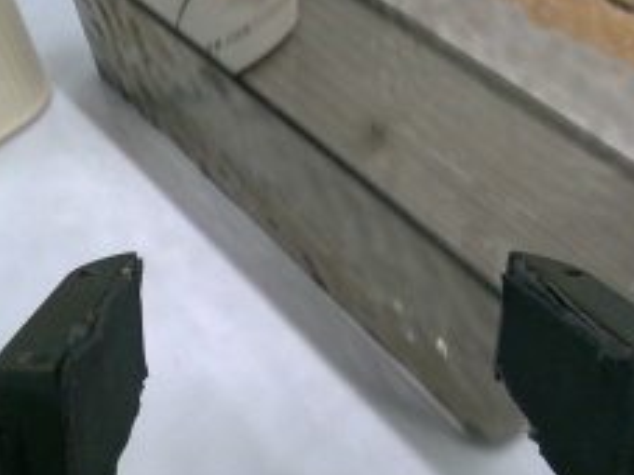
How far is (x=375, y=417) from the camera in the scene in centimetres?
21.1

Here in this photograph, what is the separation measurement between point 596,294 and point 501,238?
0.554ft

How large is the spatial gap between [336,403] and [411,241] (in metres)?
0.08

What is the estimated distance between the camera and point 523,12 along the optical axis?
0.28 m

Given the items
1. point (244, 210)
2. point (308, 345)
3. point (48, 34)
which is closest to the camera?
point (308, 345)

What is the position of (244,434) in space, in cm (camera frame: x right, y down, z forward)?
(-2.5, 6.8, 20.5)

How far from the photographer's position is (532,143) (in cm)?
28.5

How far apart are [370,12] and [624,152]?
0.15 m

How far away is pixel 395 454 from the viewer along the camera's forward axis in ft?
0.67

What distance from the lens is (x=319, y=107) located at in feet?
0.96

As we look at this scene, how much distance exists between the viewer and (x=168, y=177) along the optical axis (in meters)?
0.27

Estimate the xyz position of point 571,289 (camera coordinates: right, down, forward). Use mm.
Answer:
(37, 8, 91)

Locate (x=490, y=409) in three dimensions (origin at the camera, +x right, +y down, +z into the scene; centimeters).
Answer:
(5.2, 5.2, 18.7)

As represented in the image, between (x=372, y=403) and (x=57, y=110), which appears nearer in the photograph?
(x=372, y=403)

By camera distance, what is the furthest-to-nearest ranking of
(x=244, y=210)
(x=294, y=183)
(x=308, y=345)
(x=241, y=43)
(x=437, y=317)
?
(x=241, y=43)
(x=244, y=210)
(x=308, y=345)
(x=294, y=183)
(x=437, y=317)

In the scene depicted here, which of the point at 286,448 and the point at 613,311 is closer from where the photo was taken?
the point at 613,311

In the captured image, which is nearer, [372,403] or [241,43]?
[372,403]

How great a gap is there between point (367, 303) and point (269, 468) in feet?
0.21

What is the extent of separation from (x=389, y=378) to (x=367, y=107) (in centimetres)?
13.6

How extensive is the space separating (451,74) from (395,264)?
0.534ft

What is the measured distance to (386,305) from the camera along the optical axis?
0.661 feet

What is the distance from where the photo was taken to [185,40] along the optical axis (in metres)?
0.20

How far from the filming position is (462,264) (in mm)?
155
